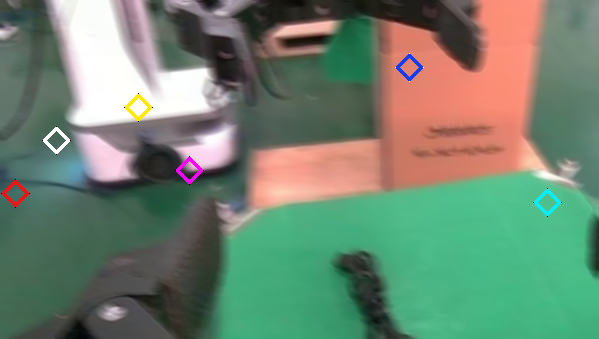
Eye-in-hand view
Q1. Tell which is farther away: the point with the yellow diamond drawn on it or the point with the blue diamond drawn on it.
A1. the point with the yellow diamond drawn on it

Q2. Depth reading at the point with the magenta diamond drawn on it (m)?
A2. about 2.26 m

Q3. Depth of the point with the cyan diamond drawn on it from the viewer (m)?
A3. about 0.87 m

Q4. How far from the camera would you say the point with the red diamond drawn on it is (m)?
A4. about 2.28 m

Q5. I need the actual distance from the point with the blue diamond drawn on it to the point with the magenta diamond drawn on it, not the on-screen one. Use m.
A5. about 1.09 m

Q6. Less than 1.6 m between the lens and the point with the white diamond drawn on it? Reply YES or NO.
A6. NO

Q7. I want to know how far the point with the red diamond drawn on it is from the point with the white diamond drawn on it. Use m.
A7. about 0.39 m

